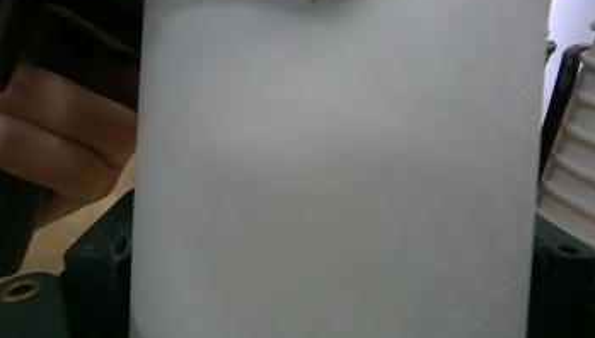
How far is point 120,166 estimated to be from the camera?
0.120 metres

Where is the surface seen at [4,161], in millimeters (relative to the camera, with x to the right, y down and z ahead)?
(-77, -2, 92)

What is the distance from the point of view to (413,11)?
0.173 ft

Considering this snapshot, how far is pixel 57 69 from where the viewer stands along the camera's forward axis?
4.04 inches

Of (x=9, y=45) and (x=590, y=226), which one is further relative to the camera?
(x=590, y=226)

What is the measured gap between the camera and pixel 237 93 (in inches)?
2.12

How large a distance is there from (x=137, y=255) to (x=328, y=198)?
35 millimetres

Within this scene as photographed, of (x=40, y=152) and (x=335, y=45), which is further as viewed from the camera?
(x=40, y=152)

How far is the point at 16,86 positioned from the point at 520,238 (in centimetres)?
11.4

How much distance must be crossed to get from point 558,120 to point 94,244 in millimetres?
191

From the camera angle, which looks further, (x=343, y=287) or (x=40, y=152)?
(x=40, y=152)

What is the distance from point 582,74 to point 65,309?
0.207 meters

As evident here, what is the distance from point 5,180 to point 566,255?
133 mm

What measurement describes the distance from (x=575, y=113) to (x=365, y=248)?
0.169 metres

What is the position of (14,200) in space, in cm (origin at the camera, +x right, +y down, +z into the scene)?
(-8.1, 0.9, 10.1)

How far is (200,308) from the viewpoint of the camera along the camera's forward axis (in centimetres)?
5.4

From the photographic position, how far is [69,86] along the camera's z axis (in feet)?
0.315

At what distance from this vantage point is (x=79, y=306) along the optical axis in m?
0.063

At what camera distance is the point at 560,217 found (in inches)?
7.08

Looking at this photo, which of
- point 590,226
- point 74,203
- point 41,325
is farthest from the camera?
point 590,226

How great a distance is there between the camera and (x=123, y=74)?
119 mm

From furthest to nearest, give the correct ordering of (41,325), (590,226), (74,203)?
(590,226) → (74,203) → (41,325)

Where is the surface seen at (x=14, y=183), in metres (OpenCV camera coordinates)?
(-0.080, 0.004, 0.100)
